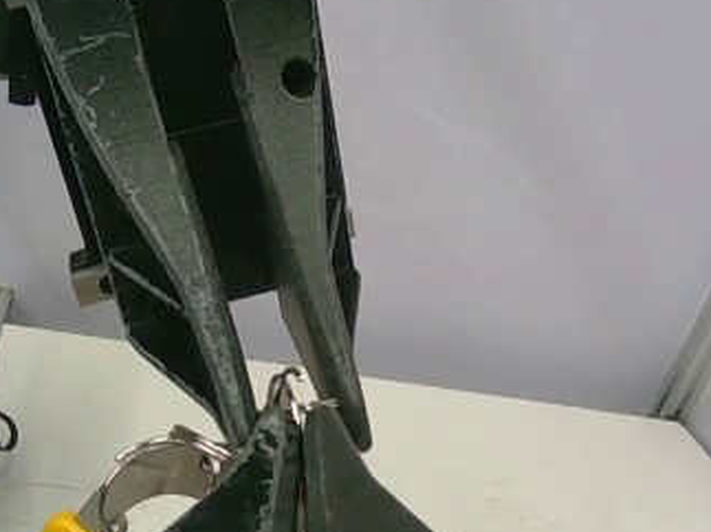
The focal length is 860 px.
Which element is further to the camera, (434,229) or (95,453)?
(434,229)

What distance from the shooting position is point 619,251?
2.938ft

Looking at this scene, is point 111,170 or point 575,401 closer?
point 111,170

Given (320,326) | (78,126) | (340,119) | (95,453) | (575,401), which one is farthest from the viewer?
(575,401)

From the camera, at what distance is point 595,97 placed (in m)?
0.82

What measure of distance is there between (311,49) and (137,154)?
1.75 inches

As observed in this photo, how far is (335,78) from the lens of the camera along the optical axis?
2.497 ft

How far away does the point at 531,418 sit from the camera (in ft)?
2.79

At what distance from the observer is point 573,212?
34.04 inches

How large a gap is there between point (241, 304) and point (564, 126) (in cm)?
34.9

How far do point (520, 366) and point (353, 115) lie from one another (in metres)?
0.34

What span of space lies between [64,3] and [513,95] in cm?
66.4

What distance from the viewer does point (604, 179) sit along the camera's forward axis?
2.807 feet

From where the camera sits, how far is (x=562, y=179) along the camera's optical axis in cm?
84.7

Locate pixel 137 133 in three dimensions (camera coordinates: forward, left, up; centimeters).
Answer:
(17.8, 4.5, 2.7)

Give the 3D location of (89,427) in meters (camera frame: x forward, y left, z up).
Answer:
(0.630, 0.201, -0.122)

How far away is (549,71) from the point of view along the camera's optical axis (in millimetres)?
798

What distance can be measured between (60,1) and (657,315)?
86.2 cm

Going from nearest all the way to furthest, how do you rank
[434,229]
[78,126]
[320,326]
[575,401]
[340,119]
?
[320,326]
[78,126]
[340,119]
[434,229]
[575,401]

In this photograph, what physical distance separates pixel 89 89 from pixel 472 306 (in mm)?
737

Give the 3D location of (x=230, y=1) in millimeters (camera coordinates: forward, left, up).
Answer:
(186, 27, 56)

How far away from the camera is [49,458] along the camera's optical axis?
1.923 feet

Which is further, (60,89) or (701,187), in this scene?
(701,187)
